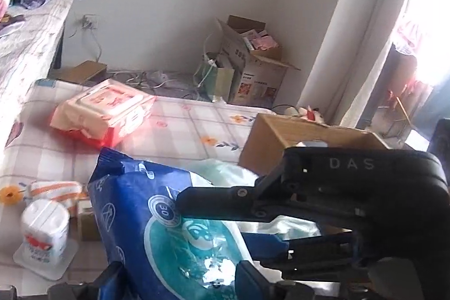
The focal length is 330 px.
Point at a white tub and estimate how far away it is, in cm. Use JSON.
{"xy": [46, 230], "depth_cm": 30.4}
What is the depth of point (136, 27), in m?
1.842
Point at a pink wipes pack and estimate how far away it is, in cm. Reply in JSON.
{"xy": [103, 111], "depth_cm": 51.6}
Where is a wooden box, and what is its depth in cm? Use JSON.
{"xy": [300, 136], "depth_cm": 54.7}
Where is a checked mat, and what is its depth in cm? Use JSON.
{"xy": [191, 120], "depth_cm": 67.6}
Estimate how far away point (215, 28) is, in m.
1.949
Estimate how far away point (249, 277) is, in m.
0.116
